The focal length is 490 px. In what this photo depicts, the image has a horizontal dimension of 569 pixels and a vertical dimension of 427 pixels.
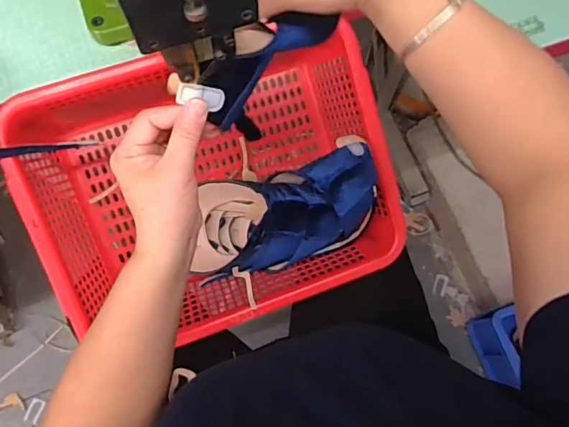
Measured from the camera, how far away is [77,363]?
0.396 m

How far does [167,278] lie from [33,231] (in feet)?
0.812

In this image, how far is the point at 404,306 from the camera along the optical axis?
2.284ft

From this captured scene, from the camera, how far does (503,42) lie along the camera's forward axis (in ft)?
1.037

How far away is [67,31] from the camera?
55.0cm

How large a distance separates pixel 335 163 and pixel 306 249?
0.373 ft

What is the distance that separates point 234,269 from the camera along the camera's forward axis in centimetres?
62.2

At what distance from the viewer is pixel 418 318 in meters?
0.698

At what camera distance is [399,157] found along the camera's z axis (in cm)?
120.7

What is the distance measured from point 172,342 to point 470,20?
339mm

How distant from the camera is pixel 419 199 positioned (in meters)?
1.254

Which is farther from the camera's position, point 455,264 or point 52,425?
point 455,264

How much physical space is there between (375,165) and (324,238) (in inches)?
4.32

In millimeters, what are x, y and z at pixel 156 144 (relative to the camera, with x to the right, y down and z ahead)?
(-99, -53, 381)

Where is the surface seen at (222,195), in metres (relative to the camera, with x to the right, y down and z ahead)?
(-0.083, -0.023, 0.653)

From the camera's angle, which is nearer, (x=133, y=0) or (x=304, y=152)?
(x=133, y=0)

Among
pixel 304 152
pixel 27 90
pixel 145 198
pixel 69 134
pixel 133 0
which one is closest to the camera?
pixel 133 0

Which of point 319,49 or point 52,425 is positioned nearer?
point 52,425

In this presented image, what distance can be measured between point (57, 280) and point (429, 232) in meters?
0.943

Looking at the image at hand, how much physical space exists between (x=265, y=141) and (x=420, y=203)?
691 mm

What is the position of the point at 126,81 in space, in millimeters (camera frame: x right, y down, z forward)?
(-178, -148, 552)

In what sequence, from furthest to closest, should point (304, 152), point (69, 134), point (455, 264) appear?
point (455, 264) → point (304, 152) → point (69, 134)

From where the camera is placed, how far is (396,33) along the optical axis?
1.124 feet
